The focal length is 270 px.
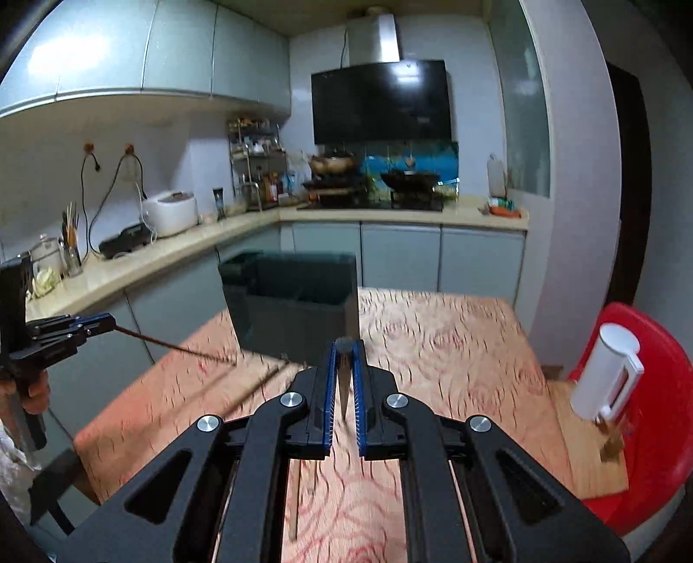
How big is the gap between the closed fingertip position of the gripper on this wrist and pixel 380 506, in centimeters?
19.5

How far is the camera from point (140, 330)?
26.07 inches

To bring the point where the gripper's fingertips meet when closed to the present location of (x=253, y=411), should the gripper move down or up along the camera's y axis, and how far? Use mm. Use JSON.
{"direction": "down", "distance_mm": 136}

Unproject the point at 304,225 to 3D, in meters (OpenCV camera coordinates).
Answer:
(-0.200, -0.294, 1.312)

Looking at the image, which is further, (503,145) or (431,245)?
(503,145)

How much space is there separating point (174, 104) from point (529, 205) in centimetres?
169.4

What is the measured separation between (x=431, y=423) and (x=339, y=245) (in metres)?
1.247

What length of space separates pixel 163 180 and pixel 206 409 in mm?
1486

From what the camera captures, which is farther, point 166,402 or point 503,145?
point 503,145

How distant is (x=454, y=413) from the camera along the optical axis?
0.295 metres

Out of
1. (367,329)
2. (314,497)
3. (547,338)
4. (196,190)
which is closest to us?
(314,497)

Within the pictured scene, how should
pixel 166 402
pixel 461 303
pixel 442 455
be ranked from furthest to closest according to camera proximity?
1. pixel 461 303
2. pixel 166 402
3. pixel 442 455

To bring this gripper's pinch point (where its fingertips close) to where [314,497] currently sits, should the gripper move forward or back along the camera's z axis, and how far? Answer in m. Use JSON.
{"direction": "forward", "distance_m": 0.076}

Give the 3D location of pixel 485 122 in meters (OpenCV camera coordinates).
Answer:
(0.852, -0.975, 1.221)

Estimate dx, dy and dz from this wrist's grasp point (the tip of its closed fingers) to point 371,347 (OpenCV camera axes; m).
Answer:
(0.046, 0.070, 0.317)

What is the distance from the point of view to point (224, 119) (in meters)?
1.269

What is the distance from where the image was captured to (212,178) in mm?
1306

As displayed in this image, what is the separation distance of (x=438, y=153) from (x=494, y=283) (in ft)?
2.862

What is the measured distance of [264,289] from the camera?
1.388 ft

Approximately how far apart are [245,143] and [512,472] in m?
1.687

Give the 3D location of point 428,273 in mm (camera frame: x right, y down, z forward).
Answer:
(383, -48, 1178)

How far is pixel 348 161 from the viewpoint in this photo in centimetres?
132.8

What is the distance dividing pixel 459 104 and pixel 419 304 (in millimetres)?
1421

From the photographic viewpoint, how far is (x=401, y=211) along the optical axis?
114.4cm

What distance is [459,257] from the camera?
1.094m

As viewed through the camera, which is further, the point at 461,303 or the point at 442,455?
the point at 461,303

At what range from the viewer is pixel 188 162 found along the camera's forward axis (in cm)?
115.3
